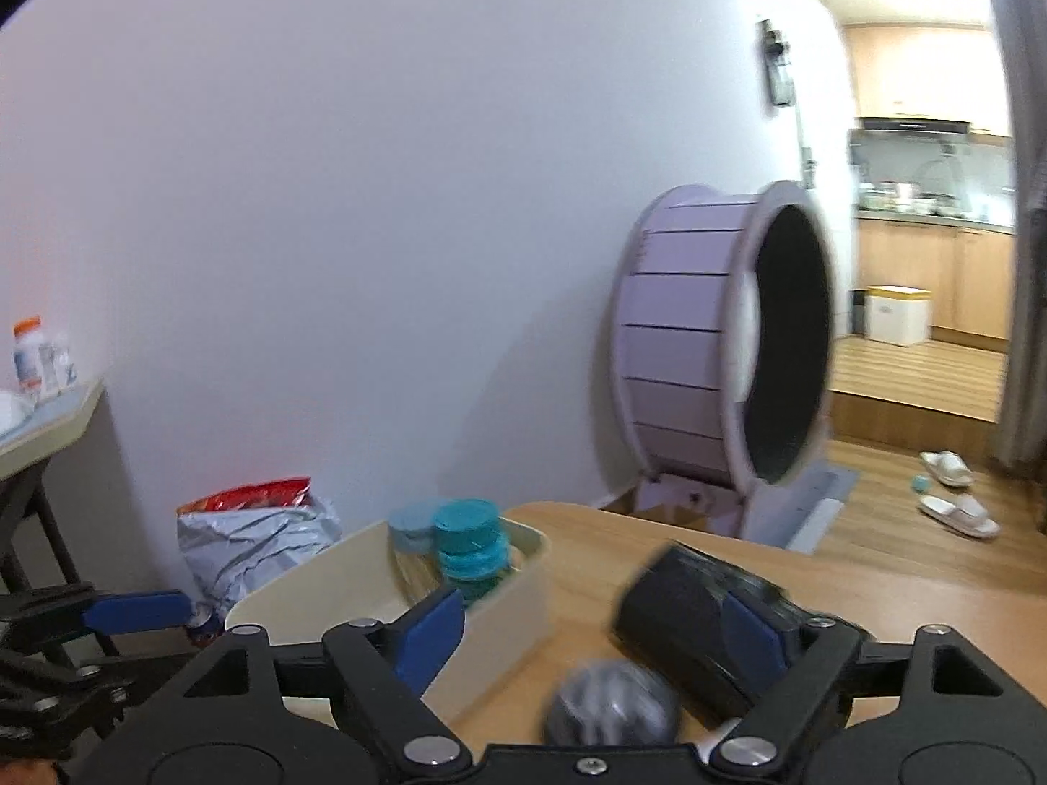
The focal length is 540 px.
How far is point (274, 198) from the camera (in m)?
0.640
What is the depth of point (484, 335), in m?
1.022
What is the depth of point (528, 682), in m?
0.315
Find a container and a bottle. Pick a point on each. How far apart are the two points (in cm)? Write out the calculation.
Container: pixel (342, 586), depth ≈ 35.4 cm
Bottle: pixel (470, 534), depth ≈ 31.8 cm
Gap in the image plane ≈ 11.7 cm
Depth gap = 35.4 - 31.8 = 3.6 cm
Straight-line distance = √(gap in the image plane² + depth gap²) = √(11.7² + 3.6²) = 12.2 cm
